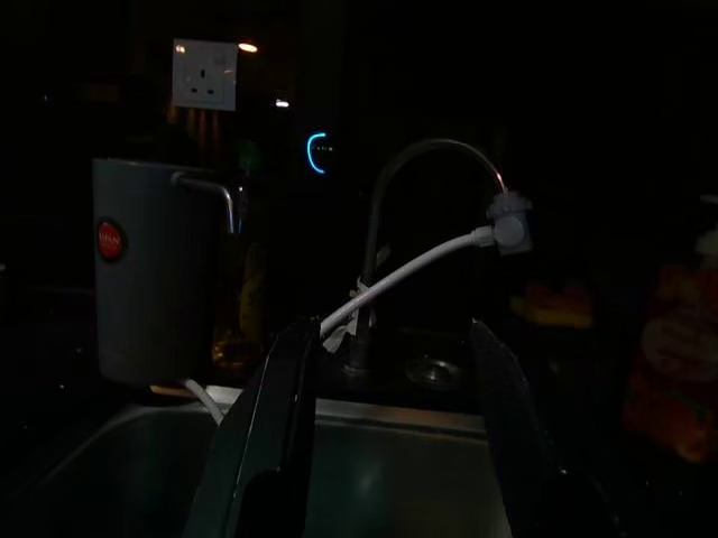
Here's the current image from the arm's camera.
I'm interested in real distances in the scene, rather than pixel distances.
| pixel 230,508 distance from pixel 691,360 | 52 cm |
| depth of pixel 406,156 | 50 cm |
| farther object (pixel 193,317 | pixel 230,508) | pixel 193,317 |
| estimated depth of pixel 691,360 | 45 cm |
| lens-to-pixel 97,358 distance | 54 cm |
| pixel 683,265 depth (from camera) | 47 cm |
| lens-to-pixel 507,195 distance | 44 cm |
